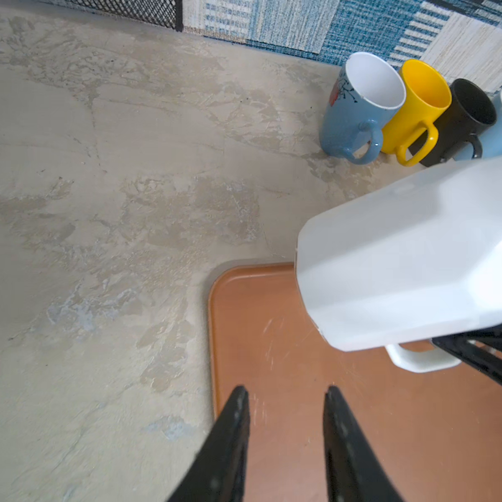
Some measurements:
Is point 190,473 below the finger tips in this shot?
yes

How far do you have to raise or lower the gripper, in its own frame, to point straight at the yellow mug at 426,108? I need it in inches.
up: 2.7

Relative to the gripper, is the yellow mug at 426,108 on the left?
no

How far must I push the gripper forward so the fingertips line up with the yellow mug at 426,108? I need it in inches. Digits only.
12.9

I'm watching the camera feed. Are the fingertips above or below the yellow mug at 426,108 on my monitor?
below

